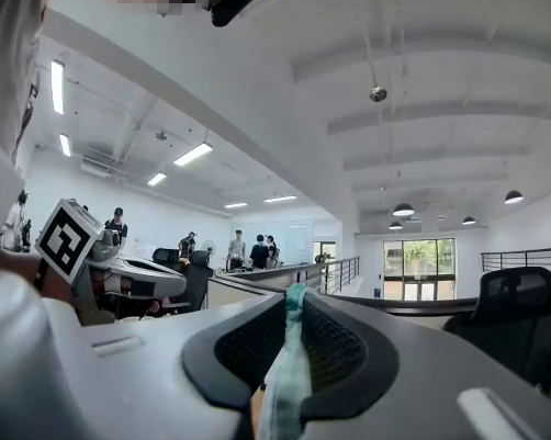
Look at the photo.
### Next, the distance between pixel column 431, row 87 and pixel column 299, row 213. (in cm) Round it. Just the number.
510

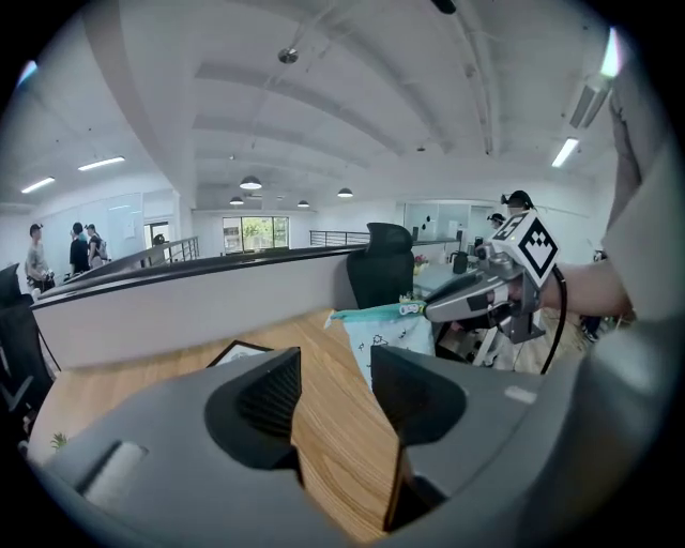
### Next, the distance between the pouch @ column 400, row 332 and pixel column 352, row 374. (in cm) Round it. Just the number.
28

